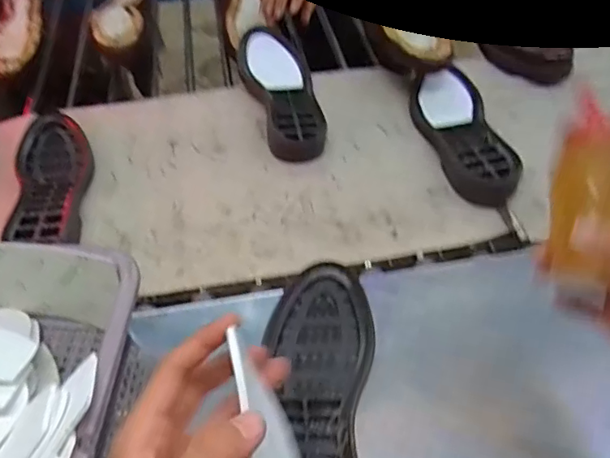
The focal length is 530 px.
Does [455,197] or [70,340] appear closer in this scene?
[70,340]

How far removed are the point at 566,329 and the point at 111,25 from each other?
672 millimetres

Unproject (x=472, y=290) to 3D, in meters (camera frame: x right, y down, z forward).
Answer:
(0.151, 0.055, 0.496)

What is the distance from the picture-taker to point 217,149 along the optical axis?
2.211 ft

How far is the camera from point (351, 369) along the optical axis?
1.468ft

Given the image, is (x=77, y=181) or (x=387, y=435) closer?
(x=387, y=435)

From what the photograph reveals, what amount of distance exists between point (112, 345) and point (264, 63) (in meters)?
0.48

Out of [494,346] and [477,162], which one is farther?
[477,162]

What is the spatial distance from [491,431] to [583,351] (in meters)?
0.11

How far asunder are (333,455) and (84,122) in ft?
1.76

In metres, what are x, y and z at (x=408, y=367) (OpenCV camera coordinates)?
(0.087, 0.116, 0.456)

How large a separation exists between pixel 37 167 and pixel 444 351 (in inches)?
20.07

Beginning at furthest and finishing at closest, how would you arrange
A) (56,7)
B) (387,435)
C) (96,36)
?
(56,7), (96,36), (387,435)

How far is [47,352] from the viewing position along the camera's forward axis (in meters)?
0.45

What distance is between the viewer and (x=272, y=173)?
0.65 meters

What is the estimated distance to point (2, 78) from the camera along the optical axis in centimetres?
71.1

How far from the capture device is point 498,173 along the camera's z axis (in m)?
0.61

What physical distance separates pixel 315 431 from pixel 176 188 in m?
0.34

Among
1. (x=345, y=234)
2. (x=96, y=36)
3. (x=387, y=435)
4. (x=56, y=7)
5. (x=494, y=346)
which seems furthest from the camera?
(x=56, y=7)

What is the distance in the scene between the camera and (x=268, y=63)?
2.418ft

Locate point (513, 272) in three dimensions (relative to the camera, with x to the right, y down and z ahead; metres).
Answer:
(0.191, 0.040, 0.507)

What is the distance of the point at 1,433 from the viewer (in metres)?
0.37

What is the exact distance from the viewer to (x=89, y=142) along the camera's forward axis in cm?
66.6
